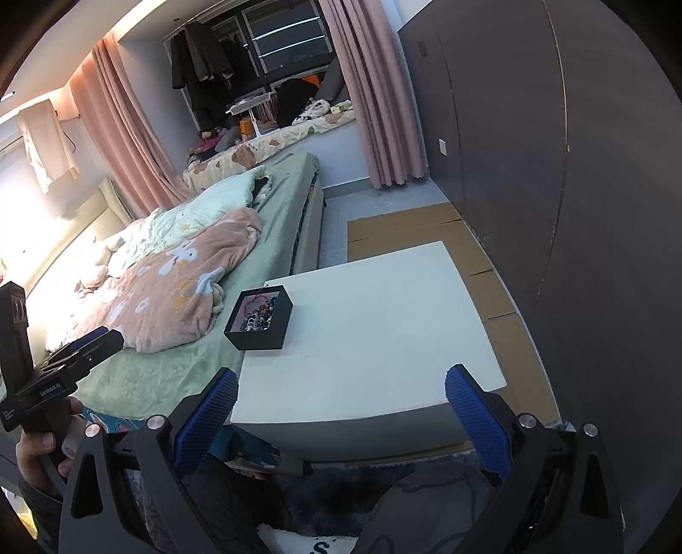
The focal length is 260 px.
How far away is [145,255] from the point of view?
1.07 meters

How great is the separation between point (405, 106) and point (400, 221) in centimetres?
83.0

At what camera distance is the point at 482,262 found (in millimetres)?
1090

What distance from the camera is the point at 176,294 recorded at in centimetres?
60.1

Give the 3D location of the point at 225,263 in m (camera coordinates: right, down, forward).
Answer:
(-0.349, -0.085, 0.735)

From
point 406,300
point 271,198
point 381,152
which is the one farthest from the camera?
point 381,152

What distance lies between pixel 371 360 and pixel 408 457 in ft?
1.47

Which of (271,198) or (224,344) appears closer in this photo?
(224,344)

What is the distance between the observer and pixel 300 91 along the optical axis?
1.76 meters

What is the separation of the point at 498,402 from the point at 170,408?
607 mm

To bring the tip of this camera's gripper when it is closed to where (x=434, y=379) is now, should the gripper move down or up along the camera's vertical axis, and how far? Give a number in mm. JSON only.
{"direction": "down", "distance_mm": 94}

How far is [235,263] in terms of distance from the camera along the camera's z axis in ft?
2.52

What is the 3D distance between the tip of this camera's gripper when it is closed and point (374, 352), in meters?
0.31

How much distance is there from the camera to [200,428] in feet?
0.24

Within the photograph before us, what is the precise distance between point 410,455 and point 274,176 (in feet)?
4.85

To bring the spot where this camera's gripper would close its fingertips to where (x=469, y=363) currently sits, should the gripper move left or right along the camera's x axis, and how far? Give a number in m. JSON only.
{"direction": "right", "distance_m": 0.194}

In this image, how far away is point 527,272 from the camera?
0.74m

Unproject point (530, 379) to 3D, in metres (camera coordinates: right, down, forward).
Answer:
(0.626, 0.290, 0.666)

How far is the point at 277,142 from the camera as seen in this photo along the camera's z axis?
1.70 m

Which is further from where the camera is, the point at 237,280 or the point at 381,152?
the point at 381,152

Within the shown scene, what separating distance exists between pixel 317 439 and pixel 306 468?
302mm

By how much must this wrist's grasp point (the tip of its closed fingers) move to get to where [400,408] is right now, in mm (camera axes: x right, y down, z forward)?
(83, 130, 212)

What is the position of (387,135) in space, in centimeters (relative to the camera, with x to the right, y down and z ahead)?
(31.4, -105.8, 152.9)

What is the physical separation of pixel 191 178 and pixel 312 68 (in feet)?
5.35

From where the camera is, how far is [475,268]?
108.1cm

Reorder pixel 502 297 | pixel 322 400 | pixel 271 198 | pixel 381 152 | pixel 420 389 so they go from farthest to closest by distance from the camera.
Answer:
pixel 381 152
pixel 271 198
pixel 502 297
pixel 322 400
pixel 420 389

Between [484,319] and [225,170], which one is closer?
[484,319]
